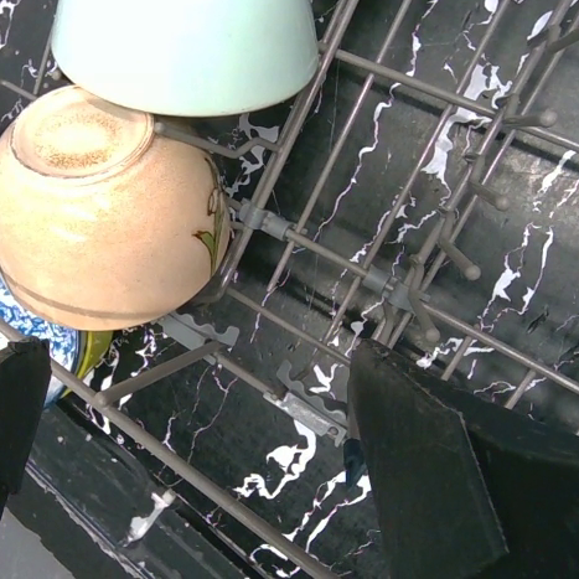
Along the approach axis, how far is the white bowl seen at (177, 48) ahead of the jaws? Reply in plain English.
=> Something like 113 mm.
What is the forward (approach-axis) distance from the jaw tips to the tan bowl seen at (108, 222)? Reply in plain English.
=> Approx. 68 mm.
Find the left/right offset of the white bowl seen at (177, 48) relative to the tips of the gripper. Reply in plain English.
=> 8 mm to the left, more or less.
